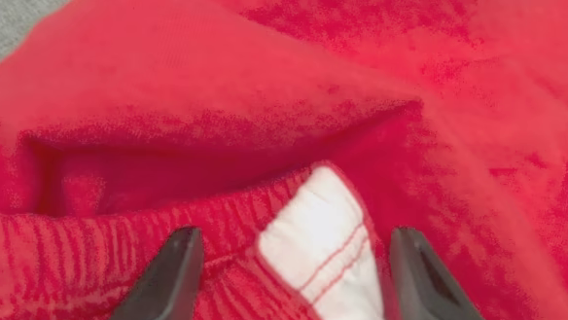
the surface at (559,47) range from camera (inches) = 6.4
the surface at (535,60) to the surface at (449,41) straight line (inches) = 1.3
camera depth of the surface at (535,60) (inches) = 6.2
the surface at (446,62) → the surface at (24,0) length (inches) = 5.3
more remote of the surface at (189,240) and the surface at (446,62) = surface at (446,62)
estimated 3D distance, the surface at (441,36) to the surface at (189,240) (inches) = 4.0
